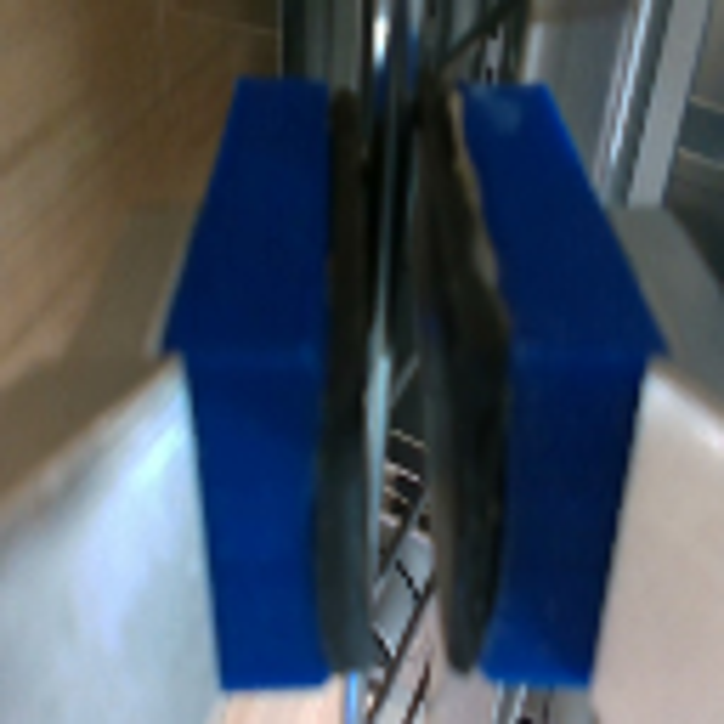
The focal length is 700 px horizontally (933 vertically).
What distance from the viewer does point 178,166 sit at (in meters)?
0.17

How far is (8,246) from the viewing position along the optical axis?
0.407 feet

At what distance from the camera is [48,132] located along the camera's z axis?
0.13 meters

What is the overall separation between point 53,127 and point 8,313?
0.088 feet

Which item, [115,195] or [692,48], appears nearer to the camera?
[115,195]

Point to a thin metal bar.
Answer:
(398, 70)

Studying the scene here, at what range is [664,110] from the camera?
250 mm

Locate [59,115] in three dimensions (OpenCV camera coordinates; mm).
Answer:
(-56, -34, 130)

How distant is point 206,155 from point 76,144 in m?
0.05

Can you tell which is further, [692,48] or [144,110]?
[692,48]

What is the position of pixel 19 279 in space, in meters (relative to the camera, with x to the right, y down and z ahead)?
(-0.063, -0.011, 0.129)

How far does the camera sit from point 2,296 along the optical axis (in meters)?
0.12

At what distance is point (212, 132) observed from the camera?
0.19 meters

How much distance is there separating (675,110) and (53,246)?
0.21m

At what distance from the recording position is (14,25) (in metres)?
0.12

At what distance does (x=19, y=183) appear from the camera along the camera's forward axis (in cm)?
12.4

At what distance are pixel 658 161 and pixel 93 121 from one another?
0.20 metres
